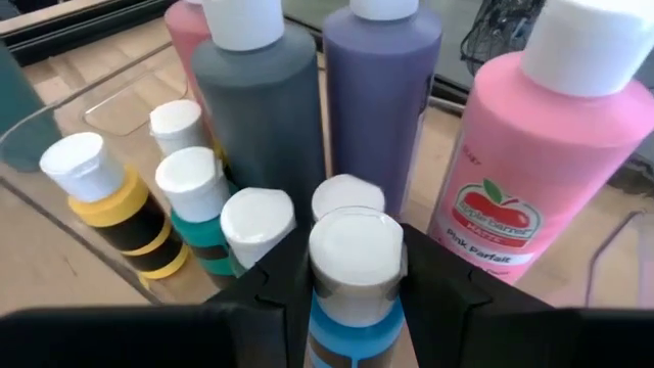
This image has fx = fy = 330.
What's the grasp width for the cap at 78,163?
0.025 meters

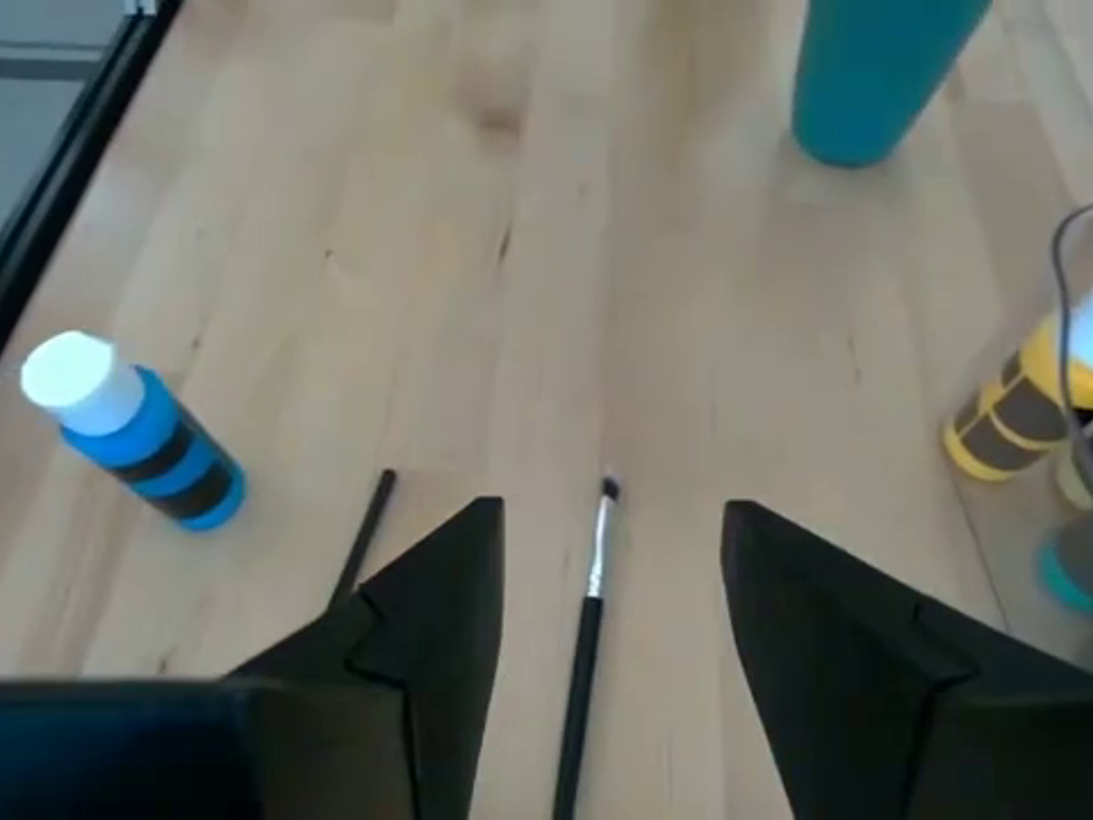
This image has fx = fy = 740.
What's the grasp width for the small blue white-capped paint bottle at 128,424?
0.033 meters

